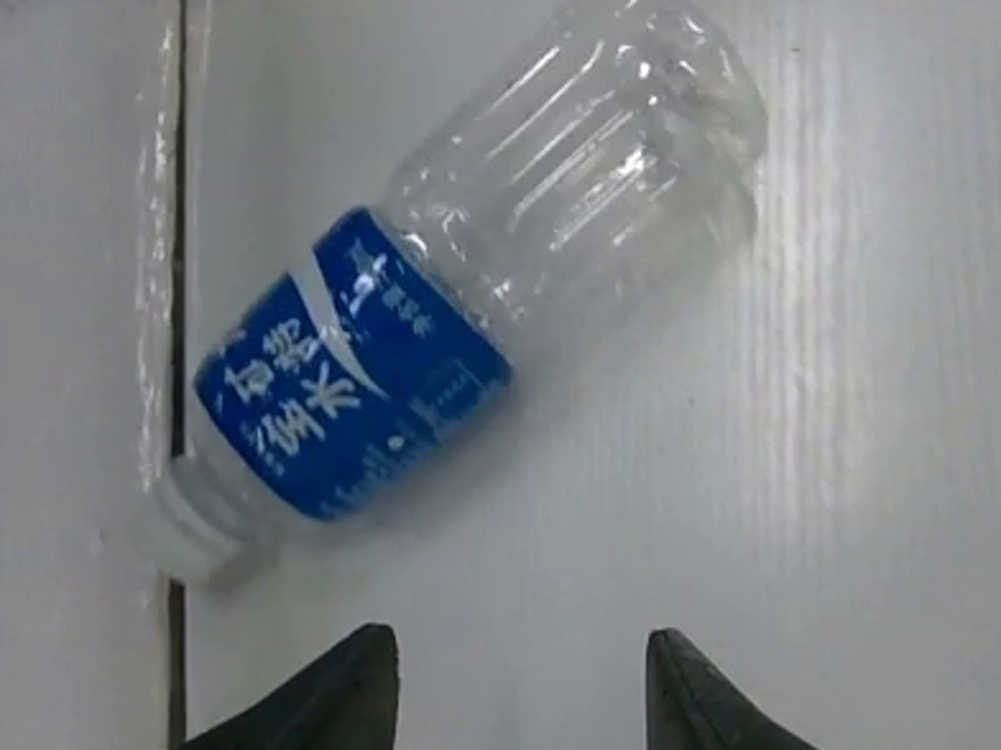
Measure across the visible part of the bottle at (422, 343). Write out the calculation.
True span ≈ 23.0 cm
Endpoints: (177, 576), (731, 52)
Span in pixels = √((731 - 177)² + (576 - 52)²) = 763 px
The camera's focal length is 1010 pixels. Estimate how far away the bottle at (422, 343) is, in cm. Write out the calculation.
Depth = focal length × true span / span in pixels = 1010 × 23.0 / 763 = 30.4 cm
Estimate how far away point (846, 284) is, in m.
0.296
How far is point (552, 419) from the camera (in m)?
0.309
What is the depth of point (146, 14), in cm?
34.2
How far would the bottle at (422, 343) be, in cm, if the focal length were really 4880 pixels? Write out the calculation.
Depth = focal length × true span / span in pixels = 4880 × 23.0 / 763 = 147.1 cm
